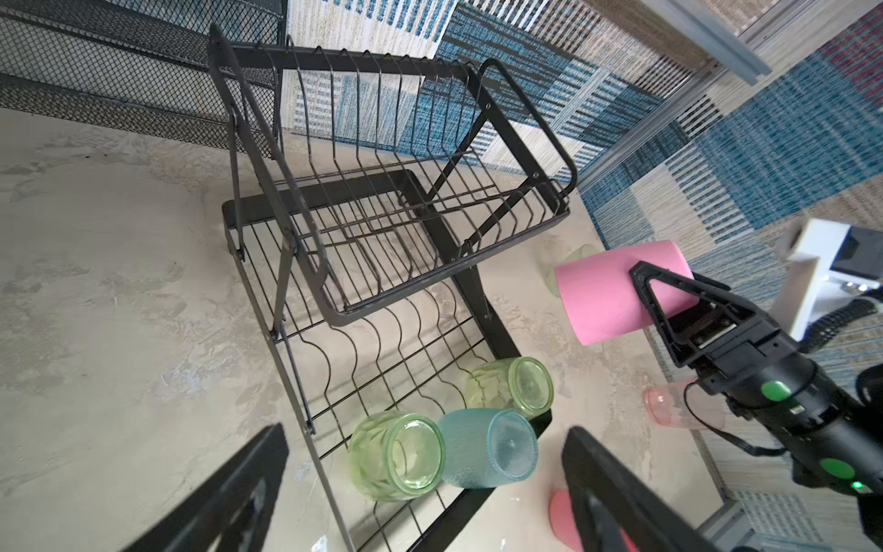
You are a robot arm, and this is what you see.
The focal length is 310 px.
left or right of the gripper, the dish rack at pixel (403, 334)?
I'd say left.
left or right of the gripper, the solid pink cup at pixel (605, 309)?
I'd say right.
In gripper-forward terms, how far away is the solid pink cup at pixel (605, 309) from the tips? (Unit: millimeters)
Roughly 178 mm ahead of the tips.
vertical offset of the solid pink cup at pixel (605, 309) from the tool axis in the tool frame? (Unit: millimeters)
You'd move 75 mm down.
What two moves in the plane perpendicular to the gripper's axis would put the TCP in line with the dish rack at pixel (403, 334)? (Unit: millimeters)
Go 25 mm left and 183 mm down.
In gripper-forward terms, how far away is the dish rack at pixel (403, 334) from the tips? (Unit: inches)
Roughly 11.1 in.
